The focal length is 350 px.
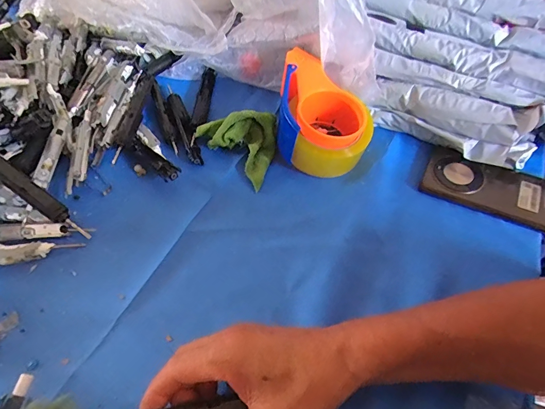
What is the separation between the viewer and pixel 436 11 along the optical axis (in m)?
0.42

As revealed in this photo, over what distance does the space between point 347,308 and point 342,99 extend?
23.9 centimetres

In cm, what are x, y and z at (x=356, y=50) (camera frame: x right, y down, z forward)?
(9.8, -17.9, 41.4)

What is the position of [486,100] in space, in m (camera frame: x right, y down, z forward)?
(0.238, -0.116, 0.396)

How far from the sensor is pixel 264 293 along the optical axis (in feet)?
1.15

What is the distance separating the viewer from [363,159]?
1.416 ft

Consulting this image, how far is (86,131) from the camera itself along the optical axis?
45.2 cm

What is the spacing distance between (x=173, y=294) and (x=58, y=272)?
0.13 meters

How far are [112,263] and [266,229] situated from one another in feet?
0.55

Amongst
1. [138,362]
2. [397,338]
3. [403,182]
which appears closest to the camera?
[397,338]

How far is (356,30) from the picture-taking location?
39.9cm

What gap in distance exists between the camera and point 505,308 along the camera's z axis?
0.872 feet

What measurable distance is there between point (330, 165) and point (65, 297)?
1.018 ft

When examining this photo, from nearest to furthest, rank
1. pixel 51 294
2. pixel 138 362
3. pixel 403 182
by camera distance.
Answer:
pixel 138 362 < pixel 51 294 < pixel 403 182

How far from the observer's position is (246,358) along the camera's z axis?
0.24 metres

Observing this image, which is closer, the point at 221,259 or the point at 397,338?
the point at 397,338

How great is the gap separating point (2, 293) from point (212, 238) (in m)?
0.22

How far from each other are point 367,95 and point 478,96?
122 mm

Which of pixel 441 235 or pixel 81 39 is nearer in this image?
pixel 441 235

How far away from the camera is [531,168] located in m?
0.41

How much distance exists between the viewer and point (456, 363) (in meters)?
0.26

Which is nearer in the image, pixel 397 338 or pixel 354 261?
pixel 397 338

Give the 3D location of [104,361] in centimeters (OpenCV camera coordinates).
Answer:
(-15.0, 14.0, 31.6)
